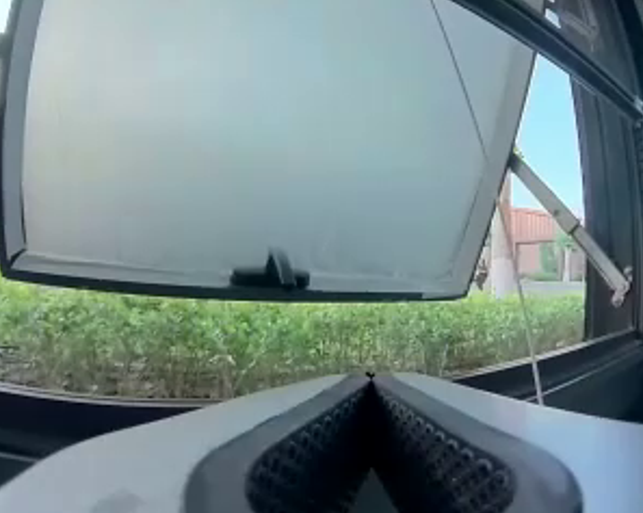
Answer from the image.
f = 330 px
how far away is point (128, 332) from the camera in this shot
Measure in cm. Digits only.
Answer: 105.4
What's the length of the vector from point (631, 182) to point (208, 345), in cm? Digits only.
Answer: 114.6
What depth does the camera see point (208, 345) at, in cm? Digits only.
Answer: 106.0
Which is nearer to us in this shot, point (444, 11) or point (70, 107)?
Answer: point (70, 107)
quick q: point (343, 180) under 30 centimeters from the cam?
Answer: no
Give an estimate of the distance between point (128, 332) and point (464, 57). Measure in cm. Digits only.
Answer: 123.5
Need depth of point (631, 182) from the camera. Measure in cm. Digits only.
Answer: 31.6
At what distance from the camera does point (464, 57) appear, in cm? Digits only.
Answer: 46.2
